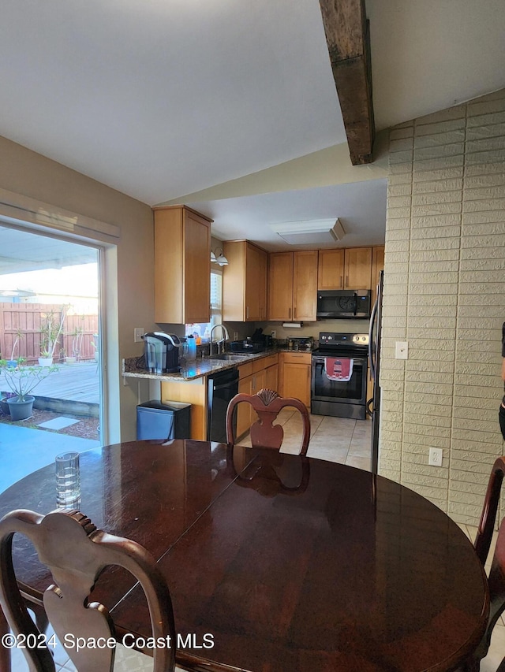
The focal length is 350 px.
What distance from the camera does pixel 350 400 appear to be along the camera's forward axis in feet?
15.1

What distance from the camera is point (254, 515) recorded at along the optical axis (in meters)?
1.11

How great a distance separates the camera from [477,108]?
2154 millimetres

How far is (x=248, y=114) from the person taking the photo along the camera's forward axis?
6.70 ft

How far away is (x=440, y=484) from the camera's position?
2350mm

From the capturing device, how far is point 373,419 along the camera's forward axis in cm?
258

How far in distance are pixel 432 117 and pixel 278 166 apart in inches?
42.7

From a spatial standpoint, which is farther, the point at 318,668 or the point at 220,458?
the point at 220,458

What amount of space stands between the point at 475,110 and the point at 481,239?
2.62 feet

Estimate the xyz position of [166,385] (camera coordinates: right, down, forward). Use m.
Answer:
(-0.79, 0.45, 3.17)

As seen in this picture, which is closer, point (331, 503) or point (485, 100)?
point (331, 503)

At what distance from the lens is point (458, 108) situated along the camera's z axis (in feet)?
7.20

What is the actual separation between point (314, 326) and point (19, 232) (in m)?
4.20

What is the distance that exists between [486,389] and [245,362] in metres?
2.24

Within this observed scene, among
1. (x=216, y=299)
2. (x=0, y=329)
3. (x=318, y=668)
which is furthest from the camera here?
(x=216, y=299)

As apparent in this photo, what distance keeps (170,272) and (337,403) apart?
283cm

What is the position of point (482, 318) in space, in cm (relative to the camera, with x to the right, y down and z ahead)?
(145, -11, 219)

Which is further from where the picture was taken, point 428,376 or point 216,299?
point 216,299

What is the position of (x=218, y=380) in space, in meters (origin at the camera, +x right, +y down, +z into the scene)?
(-0.30, 0.41, 3.14)

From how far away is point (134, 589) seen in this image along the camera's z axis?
81 cm

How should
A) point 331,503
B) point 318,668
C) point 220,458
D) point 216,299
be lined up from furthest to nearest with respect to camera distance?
point 216,299 → point 220,458 → point 331,503 → point 318,668

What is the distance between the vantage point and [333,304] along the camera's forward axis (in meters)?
5.03

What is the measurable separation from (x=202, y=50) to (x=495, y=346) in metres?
2.28
